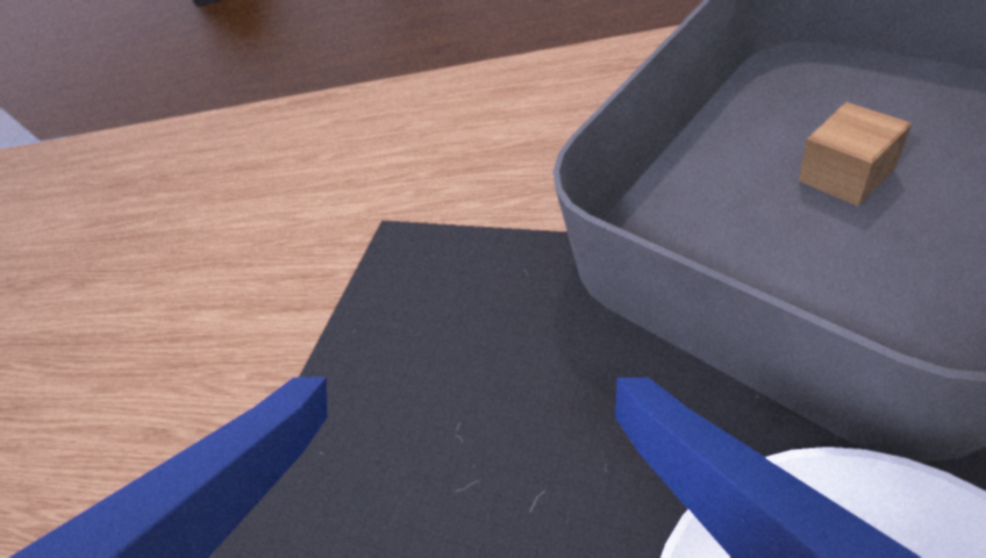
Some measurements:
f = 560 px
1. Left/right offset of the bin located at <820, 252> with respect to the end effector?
From here, 186 millimeters to the right.
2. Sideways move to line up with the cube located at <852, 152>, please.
Looks like 197 millimeters to the right.
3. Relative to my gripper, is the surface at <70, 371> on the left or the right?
The surface at <70, 371>? left.
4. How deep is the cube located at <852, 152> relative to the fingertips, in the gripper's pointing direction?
It's 144 millimeters.
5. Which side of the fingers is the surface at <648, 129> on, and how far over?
It's 109 millimeters to the right.
